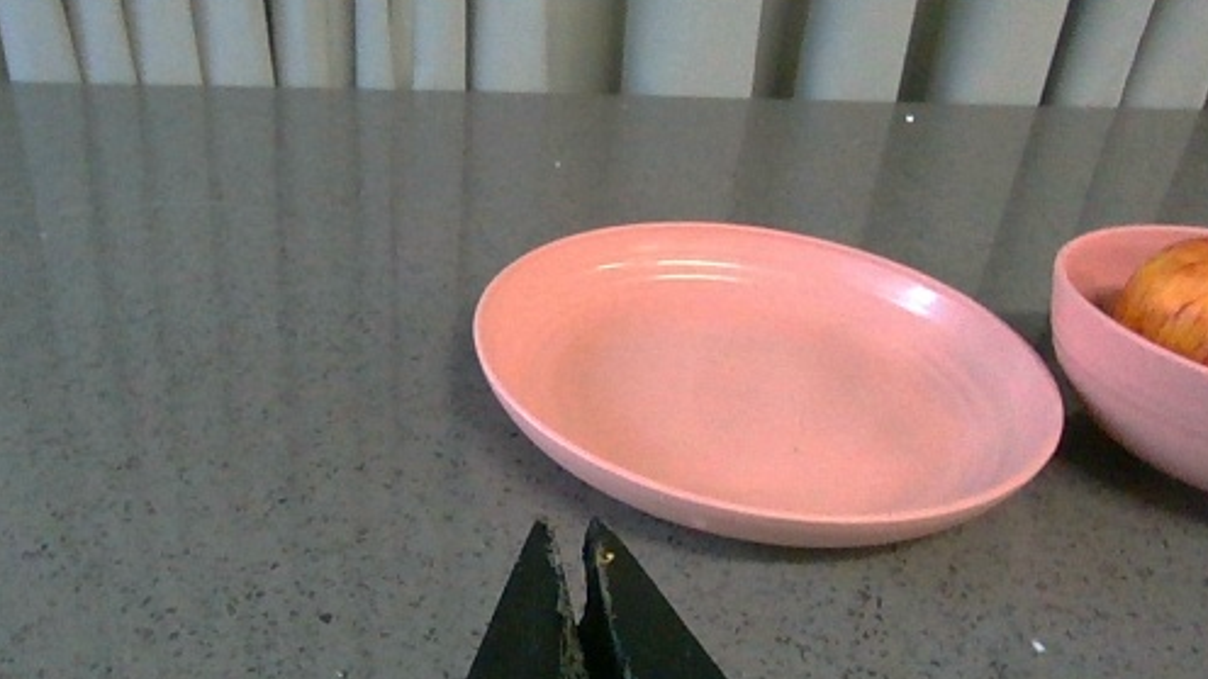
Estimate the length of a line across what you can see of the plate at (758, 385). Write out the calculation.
Actual size ≈ 18.3 cm
Edges: (472, 327), (1055, 443)
Apparent size = sqrt((1055 - 472)^2 + (443 - 327)^2) = 594 px
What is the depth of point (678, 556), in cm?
27.7
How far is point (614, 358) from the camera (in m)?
0.366
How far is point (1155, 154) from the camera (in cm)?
62.0
